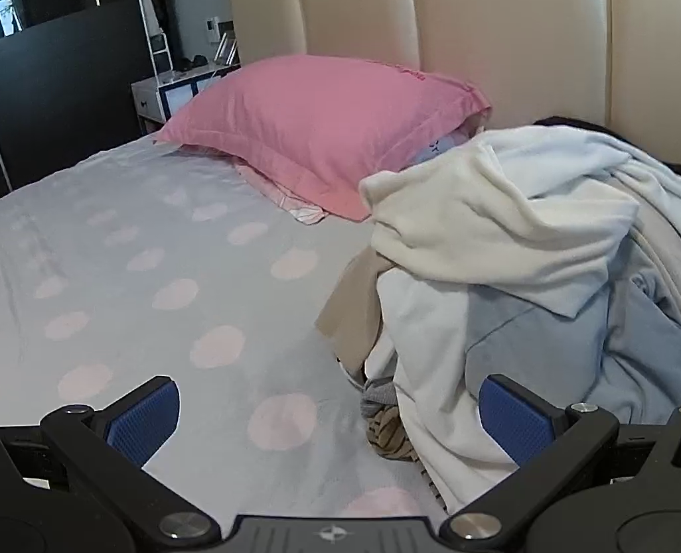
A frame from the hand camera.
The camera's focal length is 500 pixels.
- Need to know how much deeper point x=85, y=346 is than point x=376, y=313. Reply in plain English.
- Estimated 0.171 meters.
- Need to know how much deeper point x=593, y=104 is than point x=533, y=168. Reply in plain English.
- Estimated 0.419 meters.
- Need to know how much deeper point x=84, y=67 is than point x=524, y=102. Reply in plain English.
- Estimated 1.183 meters.
